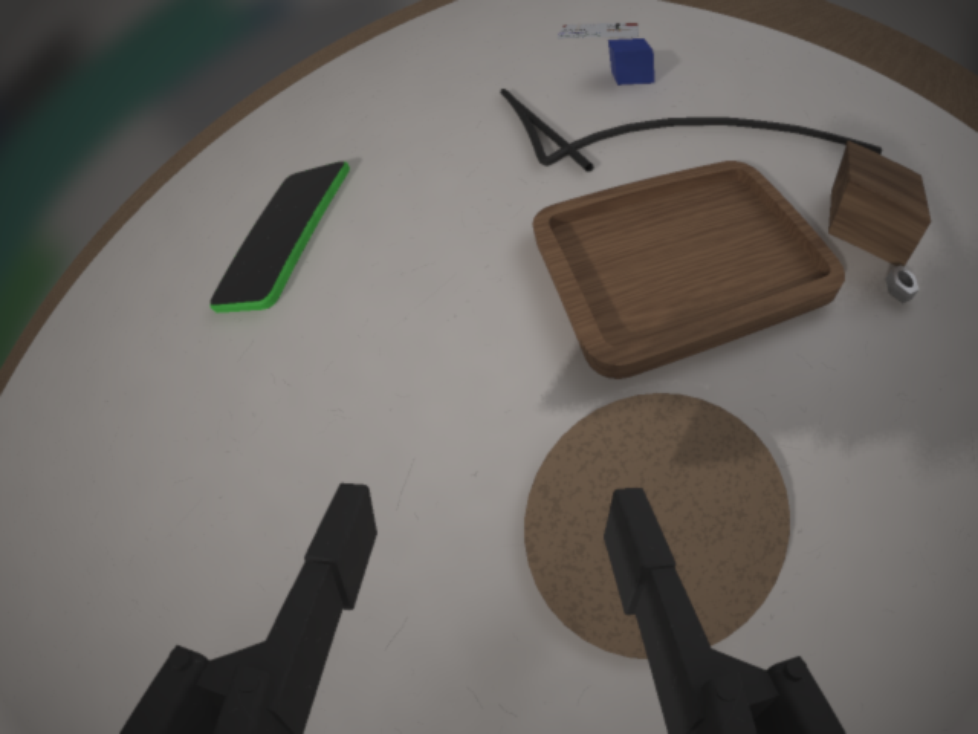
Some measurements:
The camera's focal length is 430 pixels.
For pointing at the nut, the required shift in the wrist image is up.
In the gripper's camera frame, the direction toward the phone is up.
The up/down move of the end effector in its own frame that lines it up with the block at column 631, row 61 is 19.9 cm up.
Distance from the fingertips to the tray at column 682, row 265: 14.0 cm.
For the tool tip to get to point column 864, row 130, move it 28.1 cm to the right, 17.1 cm up and 16.8 cm forward.
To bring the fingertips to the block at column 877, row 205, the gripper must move 18.4 cm to the right, 10.0 cm up and 6.8 cm forward.
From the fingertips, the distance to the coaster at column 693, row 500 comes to 7.2 cm.
